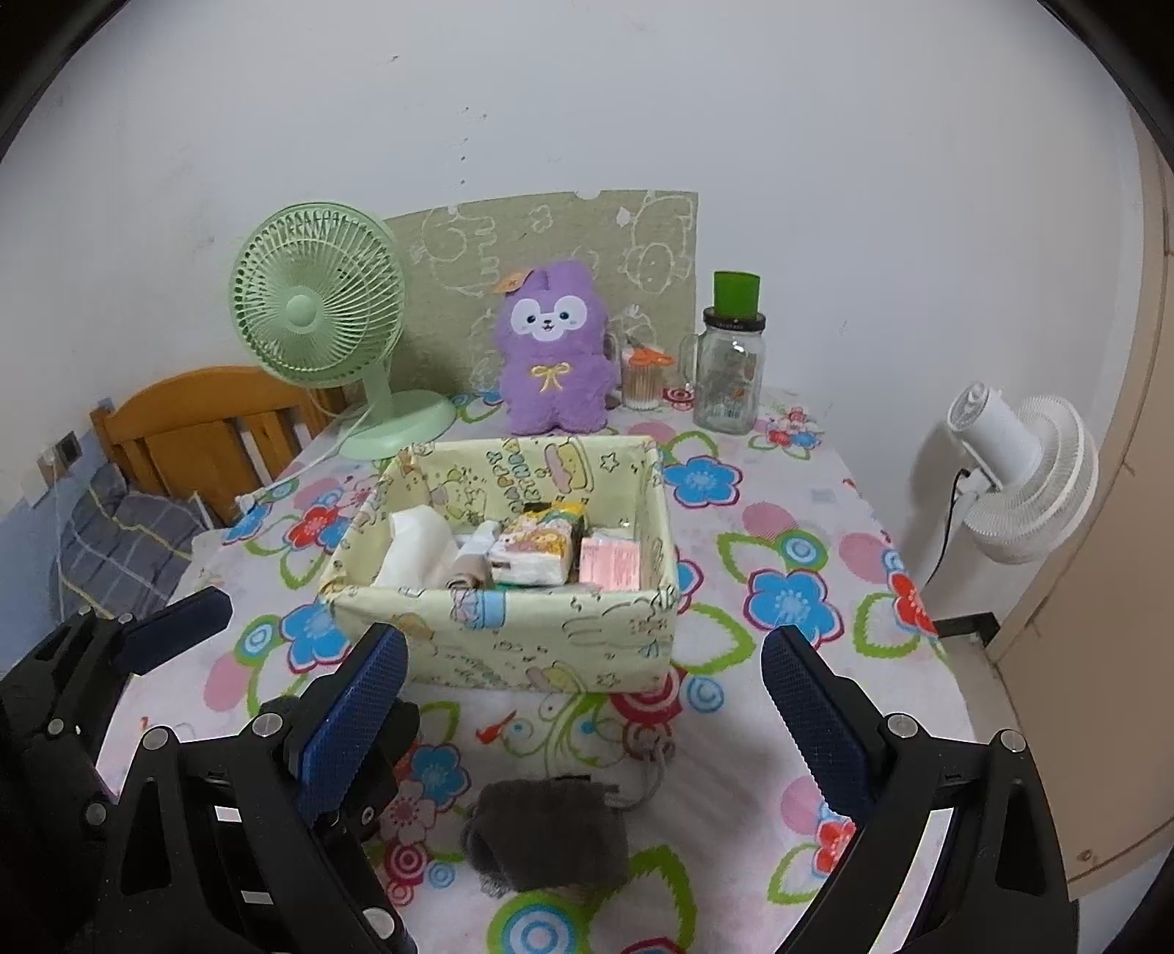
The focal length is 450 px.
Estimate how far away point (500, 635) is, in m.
0.222
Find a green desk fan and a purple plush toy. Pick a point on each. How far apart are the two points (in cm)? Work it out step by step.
Green desk fan: pixel (315, 276), depth ≈ 34.4 cm
Purple plush toy: pixel (556, 376), depth ≈ 49.9 cm
Difference across the image ≈ 24.3 cm
Depth difference = 49.9 - 34.4 = 15.5 cm
Straight-line distance = √(difference across the image² + depth difference²) = √(24.3² + 15.5²) = 28.8 cm
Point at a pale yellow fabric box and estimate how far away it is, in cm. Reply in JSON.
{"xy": [564, 641], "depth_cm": 22.5}
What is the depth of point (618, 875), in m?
0.162
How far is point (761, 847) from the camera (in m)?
0.176
